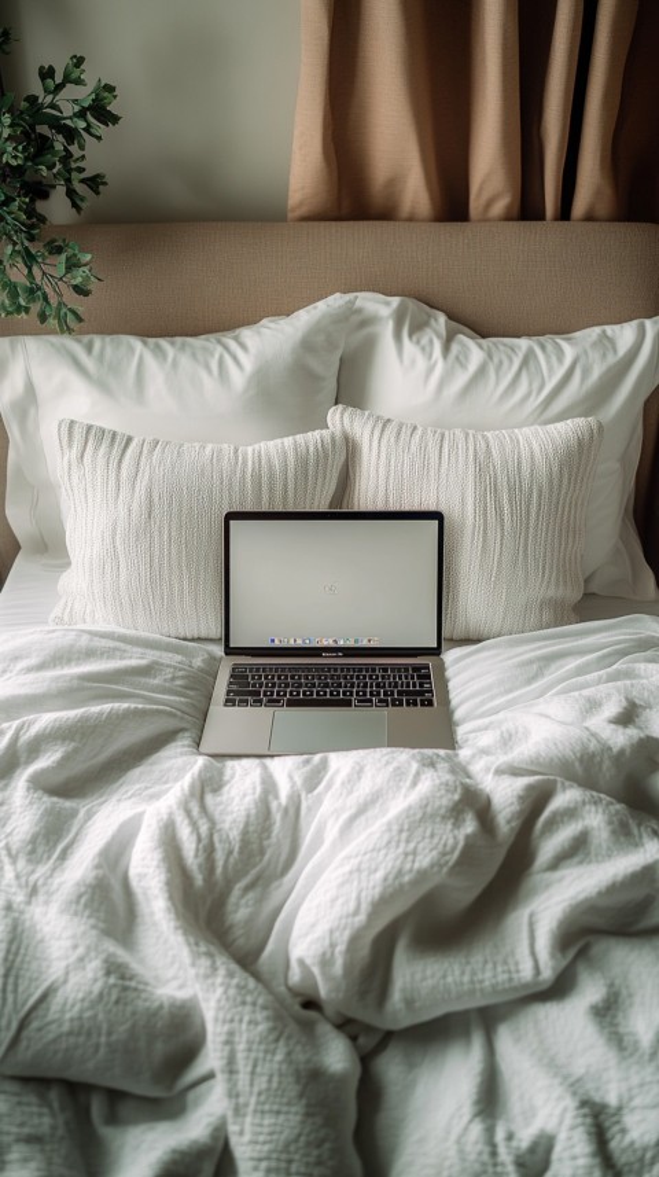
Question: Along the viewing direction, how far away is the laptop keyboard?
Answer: Depth: 206 cm.

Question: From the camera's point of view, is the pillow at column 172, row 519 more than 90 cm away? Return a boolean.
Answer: true

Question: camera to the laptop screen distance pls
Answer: Maybe 211 cm.

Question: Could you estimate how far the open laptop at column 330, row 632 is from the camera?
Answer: I'd say 212 cm.

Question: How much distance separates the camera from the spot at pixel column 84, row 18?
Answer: About 241 cm from the camera.

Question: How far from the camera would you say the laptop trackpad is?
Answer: 197 cm from the camera.

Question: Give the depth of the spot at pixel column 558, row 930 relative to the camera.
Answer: I'd estimate 156 cm.

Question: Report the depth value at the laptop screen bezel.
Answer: About 212 cm.

